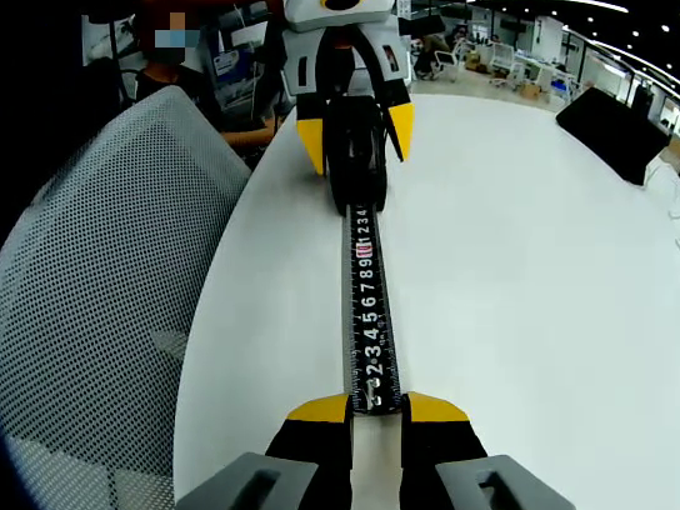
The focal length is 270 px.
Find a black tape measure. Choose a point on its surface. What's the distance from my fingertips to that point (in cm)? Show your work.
Where the fingertips would meet: at (385, 383), depth ≈ 12.5 cm
Black tape measure: at (373, 358), depth ≈ 13.0 cm
Ahead = object depth - fingertip depth = 13.0 - 12.5 = 0.5 cm
Right of the fingertips ≈ -0.6 cm
Down from the fingertips ≈ -1.3 cm
Distance = √(ahead² + right² + down²) = √(0.5² + (-0.6)² + (-1.3)²) = 1.5 cm
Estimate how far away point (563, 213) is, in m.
0.22
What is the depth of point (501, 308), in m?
0.16
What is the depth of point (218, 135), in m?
0.26
